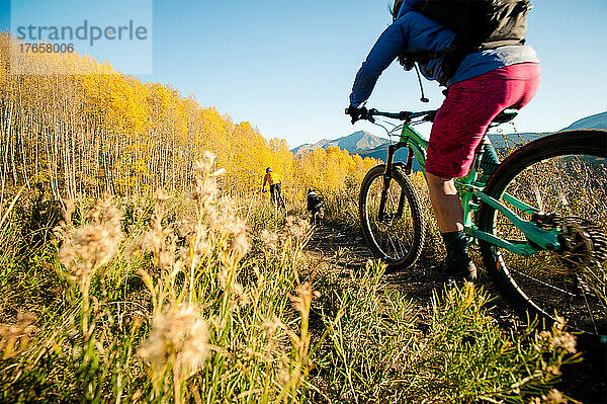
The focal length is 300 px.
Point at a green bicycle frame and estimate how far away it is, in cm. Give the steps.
Position in the image: (478, 195)
Opposite edges: (401, 139), (556, 248)
Size in pixels = sqrt((556 - 401)^2 + (248 - 139)^2) = 189 px
True size: about 81.8 cm
Distance = focal length * true size / size in pixels = 300 * 81.8 / 189 = 129.8 cm
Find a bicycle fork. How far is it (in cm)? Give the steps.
Position in the image: (388, 179)
Opposite edges: (386, 221), (399, 143)
Size in pixels = sqrt((399 - 386)^2 + (221 - 143)^2) = 79 px
True size: about 48.3 cm
Distance = focal length * true size / size in pixels = 300 * 48.3 / 79 = 183.4 cm
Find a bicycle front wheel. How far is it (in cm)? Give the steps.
Position in the image: (395, 219)
Opposite edges: (378, 165), (403, 267)
Size in pixels = sqrt((403 - 378)^2 + (267 - 165)^2) = 105 px
True size: about 68.3 cm
Distance = focal length * true size / size in pixels = 300 * 68.3 / 105 = 195.1 cm
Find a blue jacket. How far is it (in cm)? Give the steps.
Position in the image: (429, 41)
Opposite edges: (366, 59), (534, 51)
Size in pixels = sqrt((534 - 366)^2 + (59 - 51)^2) = 168 px
True size: about 70.2 cm
Distance = focal length * true size / size in pixels = 300 * 70.2 / 168 = 125.4 cm
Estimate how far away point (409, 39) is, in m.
1.27
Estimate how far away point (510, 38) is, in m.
1.11
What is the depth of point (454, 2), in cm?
110.5
